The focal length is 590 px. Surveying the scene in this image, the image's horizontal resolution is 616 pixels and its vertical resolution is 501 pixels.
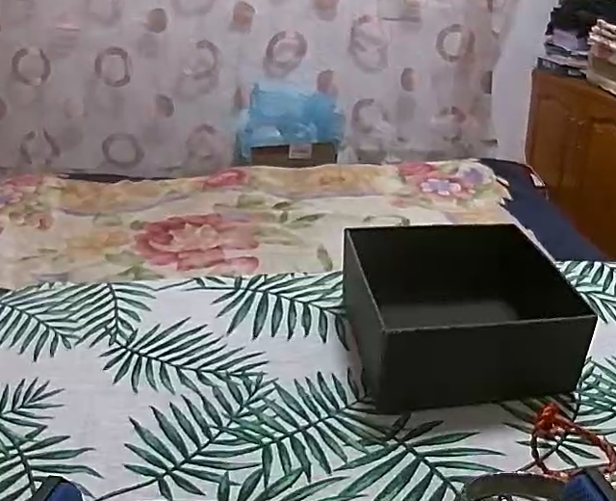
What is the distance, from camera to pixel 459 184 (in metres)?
1.515

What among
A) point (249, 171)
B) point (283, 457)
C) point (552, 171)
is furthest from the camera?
point (552, 171)

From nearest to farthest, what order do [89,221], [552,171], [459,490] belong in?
[459,490] → [89,221] → [552,171]

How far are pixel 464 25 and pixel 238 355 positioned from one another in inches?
81.16

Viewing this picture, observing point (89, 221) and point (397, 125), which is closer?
point (89, 221)

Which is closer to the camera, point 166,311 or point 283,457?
point 283,457

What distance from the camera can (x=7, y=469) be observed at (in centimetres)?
27.3

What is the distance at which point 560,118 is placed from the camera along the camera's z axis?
2.082 meters

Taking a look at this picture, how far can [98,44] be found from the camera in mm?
1972

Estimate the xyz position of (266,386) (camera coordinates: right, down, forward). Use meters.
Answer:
(-0.025, 0.080, 0.343)

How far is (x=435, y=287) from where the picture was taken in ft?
1.382

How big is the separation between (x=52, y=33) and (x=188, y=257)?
1.329 meters

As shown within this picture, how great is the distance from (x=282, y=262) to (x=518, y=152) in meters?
1.620

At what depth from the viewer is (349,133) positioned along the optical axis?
224.5 cm

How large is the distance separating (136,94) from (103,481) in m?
2.000

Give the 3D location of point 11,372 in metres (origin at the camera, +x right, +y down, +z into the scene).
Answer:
(-0.197, 0.076, 0.350)

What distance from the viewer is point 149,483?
273mm

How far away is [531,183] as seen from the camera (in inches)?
60.40

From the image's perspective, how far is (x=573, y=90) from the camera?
197.6cm

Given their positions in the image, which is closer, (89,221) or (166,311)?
(166,311)

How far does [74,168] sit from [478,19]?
1636 mm

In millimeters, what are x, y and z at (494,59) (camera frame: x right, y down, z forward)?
(718, -760, 2160)

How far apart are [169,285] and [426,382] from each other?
0.226 m
